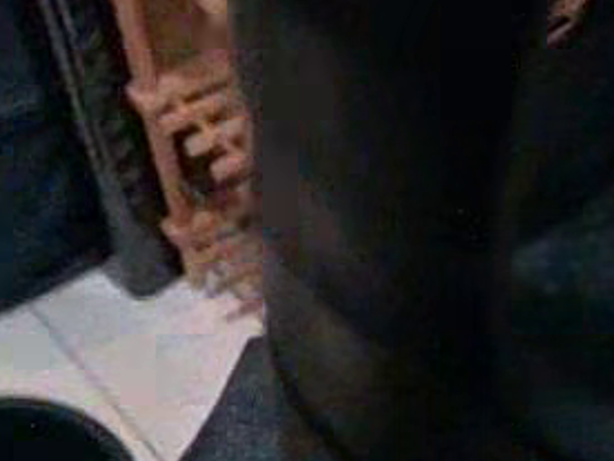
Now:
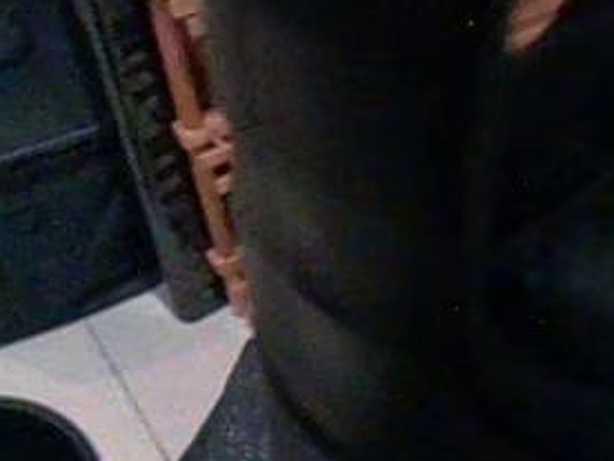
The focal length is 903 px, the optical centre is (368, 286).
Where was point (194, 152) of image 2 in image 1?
[152, 116]
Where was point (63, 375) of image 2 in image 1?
[15, 364]
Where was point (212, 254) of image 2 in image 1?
[167, 224]
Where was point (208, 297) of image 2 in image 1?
[162, 270]
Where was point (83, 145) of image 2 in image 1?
[26, 116]
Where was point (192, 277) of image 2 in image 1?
[146, 249]
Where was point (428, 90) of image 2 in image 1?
on the gripper
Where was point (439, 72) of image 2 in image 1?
on the gripper
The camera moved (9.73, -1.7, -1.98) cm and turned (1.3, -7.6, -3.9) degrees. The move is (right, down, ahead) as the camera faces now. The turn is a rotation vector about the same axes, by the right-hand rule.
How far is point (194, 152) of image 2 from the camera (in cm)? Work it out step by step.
Same point in image 1: (152, 116)
Lens distortion: small
Without the rotation = (152, 116) rotated by (-1.3, 7.6, 3.9) degrees = (287, 131)
Shift in x = 287 - 194 = 93 px
Pixels from centre = 287 - 368 = -81 px
Depth = (focal length × move right - pixels from centre × move ahead) / shift = (903 × 9.73 - (-81) × (-1.98)) / 93 = (8786.19 - 160.38) / 93 = 8625.81 / 93 = 92.8 cm
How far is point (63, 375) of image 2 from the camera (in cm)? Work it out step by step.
Same point in image 1: (15, 364)
Lens distortion: small
Without the rotation = (15, 364) rotated by (-1.3, 7.6, 3.9) degrees = (142, 362)
Shift in x = 142 - 63 = 79 px
Pixels from centre = 142 - 368 = -226 px
Depth = (focal length × move right - pixels from centre × move ahead) / shift = (903 × 9.73 - (-226) × (-1.98)) / 79 = (8786.19 - 447.48) / 79 = 8338.71 / 79 = 105.6 cm
